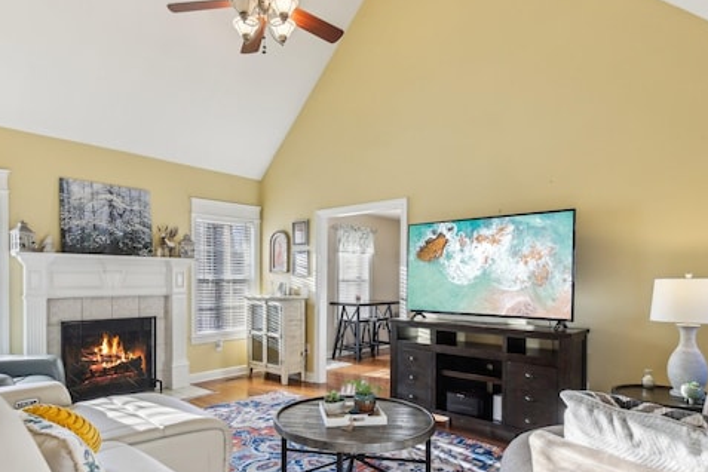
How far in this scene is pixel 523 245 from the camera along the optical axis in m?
3.82

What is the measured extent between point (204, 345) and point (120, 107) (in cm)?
282

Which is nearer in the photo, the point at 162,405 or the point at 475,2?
the point at 162,405

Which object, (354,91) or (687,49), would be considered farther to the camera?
(354,91)

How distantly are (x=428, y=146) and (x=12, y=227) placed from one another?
398cm

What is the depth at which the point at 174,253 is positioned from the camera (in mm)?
5118

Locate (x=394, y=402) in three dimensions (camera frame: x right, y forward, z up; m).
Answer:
(0.25, 3.02, -1.10)

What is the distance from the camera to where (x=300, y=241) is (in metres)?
5.69

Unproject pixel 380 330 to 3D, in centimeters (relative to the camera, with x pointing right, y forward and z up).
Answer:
(44, 809, -166)

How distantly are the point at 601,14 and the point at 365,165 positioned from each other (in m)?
2.39

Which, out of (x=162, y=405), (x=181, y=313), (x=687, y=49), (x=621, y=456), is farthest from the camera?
(x=181, y=313)

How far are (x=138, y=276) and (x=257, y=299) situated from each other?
145 centimetres

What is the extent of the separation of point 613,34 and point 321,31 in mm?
2195

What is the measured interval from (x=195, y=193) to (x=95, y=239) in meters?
1.31

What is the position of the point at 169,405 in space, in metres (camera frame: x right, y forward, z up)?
(-1.13, 2.69, -1.04)

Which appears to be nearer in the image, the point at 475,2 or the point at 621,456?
the point at 621,456

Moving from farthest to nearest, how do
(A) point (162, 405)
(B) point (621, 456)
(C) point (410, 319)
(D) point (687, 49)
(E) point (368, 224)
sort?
(E) point (368, 224)
(C) point (410, 319)
(D) point (687, 49)
(A) point (162, 405)
(B) point (621, 456)

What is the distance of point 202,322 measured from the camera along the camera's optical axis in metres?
5.49

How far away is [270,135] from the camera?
580 centimetres

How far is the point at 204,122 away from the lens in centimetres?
511

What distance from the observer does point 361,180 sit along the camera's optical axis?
5.24 meters

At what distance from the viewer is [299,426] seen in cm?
252

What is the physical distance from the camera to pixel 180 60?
443 cm
